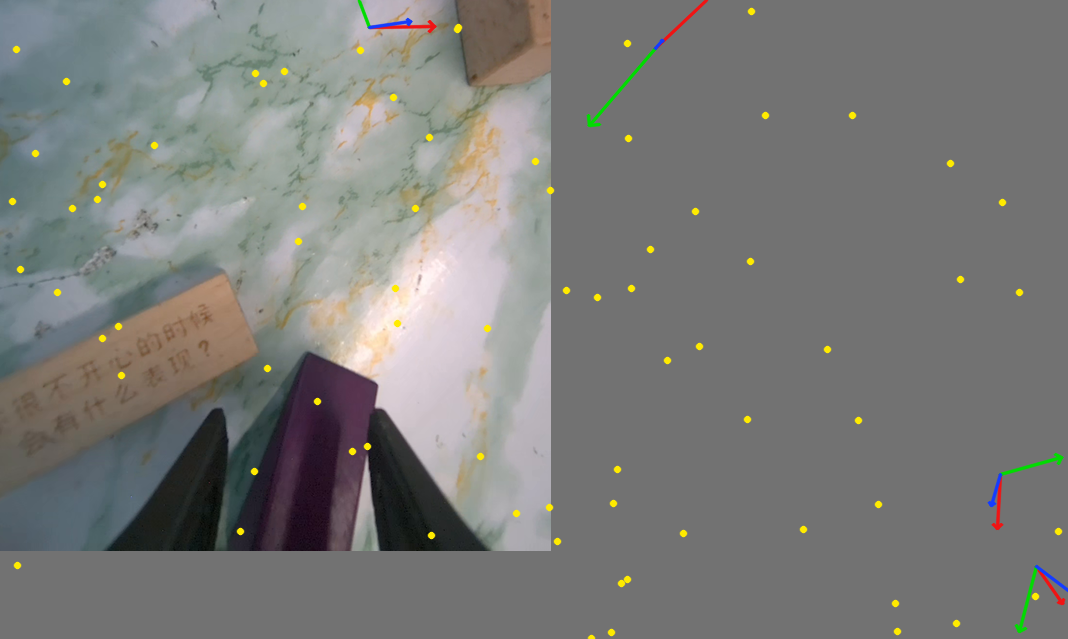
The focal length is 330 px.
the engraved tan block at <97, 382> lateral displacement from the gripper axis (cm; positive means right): -5
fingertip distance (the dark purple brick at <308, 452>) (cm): 1
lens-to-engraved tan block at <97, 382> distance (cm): 9
